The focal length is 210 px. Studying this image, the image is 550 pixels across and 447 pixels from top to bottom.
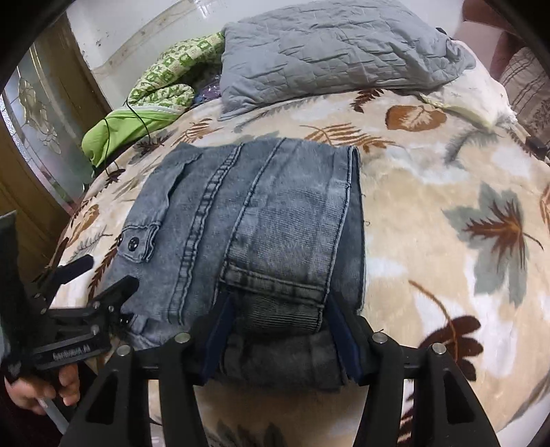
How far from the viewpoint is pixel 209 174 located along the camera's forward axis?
0.544ft

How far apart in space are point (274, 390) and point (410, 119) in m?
0.41

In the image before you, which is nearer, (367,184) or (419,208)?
(419,208)

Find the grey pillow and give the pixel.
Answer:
(330, 51)

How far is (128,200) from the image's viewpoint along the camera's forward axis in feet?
1.03

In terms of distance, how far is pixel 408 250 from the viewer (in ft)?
0.46

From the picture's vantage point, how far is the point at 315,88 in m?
0.38

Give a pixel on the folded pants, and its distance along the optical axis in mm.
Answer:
[261, 220], 134 mm

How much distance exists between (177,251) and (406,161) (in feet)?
0.73

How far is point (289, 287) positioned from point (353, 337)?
0.05 m

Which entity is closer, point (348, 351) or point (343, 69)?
point (348, 351)

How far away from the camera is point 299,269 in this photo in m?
0.12

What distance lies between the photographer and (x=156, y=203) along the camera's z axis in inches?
6.74

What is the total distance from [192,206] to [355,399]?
177 mm

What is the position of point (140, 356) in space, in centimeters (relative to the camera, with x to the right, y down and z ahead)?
(-5.6, 4.6, 6.3)

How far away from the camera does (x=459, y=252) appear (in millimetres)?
125

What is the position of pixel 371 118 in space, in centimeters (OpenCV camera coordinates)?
(15.5, -20.8, 28.5)

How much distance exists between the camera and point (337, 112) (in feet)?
1.05
